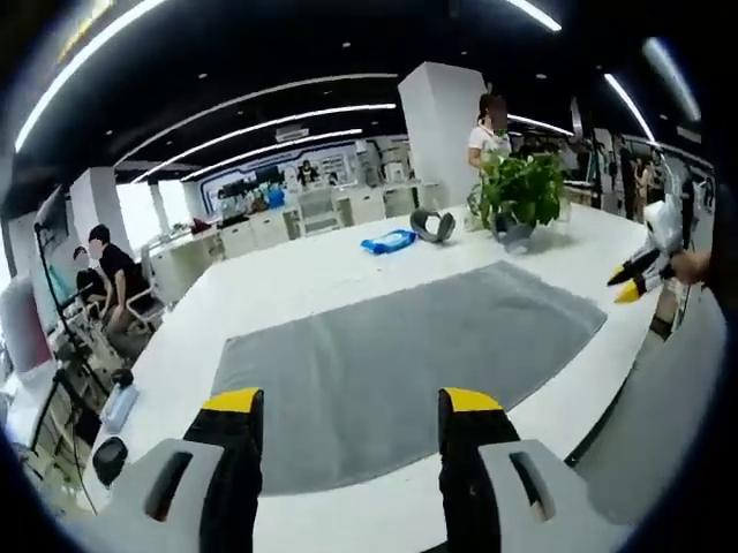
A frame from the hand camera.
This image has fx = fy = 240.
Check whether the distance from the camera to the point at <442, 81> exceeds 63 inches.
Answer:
yes
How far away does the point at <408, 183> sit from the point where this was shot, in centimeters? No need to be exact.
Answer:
about 315 centimeters
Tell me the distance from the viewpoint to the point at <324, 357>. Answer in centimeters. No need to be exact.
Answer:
about 38 centimeters
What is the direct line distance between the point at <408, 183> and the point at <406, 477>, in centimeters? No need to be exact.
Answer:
about 339 centimeters
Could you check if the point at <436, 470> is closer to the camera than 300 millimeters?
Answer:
yes
